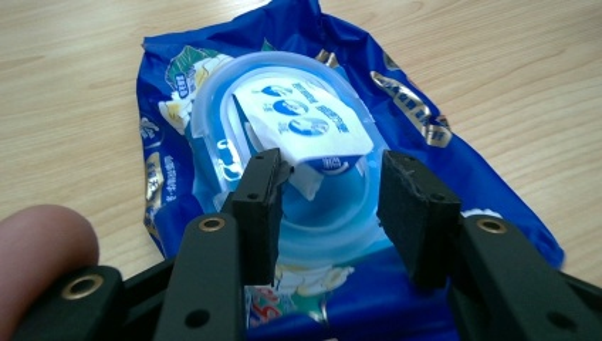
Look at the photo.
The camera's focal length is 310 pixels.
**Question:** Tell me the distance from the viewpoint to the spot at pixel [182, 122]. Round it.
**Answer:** 5in

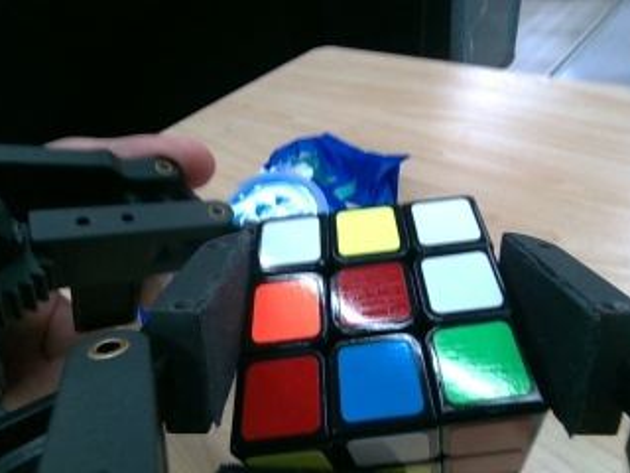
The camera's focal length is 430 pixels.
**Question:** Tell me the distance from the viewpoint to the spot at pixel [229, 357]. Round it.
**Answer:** 3in

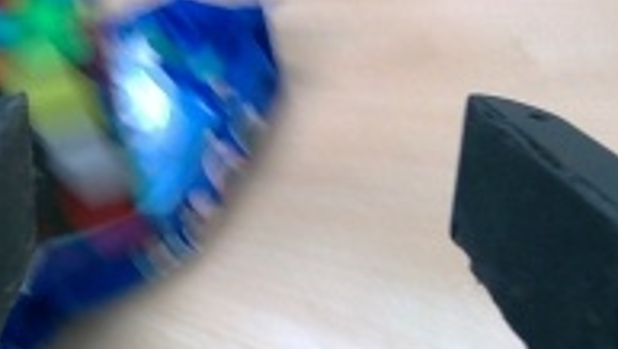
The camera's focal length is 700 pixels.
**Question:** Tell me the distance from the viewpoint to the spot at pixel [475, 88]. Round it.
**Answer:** 12in

